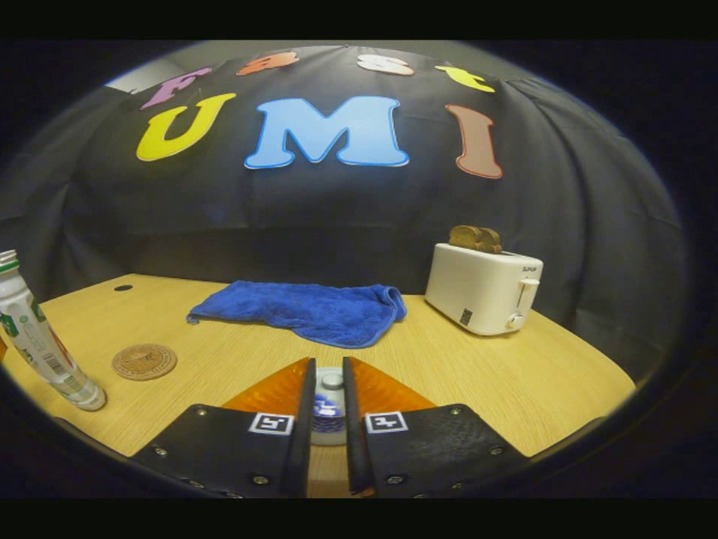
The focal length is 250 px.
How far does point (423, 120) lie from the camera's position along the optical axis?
46.9 cm

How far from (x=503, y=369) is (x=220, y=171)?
745 mm

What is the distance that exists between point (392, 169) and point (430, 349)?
1.385 feet

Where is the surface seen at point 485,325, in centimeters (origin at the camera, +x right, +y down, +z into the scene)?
(20.9, 9.2, 35.1)

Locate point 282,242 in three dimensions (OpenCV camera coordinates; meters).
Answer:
(-0.186, -0.078, 0.586)

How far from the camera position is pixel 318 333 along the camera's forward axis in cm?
33.3

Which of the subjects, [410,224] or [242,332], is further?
[410,224]

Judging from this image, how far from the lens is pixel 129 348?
0.19m

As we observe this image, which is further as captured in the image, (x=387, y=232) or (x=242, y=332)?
(x=387, y=232)

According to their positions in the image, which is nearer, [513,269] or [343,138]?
[513,269]

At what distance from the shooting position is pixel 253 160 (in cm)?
51.4

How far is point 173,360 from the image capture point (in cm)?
20.1

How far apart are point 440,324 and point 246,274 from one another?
504 millimetres

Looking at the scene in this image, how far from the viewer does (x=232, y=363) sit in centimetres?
23.0

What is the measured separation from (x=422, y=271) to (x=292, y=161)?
1.409ft

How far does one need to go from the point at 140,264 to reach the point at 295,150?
2.041 feet

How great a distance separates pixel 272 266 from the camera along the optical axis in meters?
0.61

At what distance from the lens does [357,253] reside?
58.8 cm

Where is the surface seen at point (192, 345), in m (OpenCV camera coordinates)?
(-0.211, 0.109, 0.249)

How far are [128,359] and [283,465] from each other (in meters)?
0.29

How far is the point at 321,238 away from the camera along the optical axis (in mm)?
579
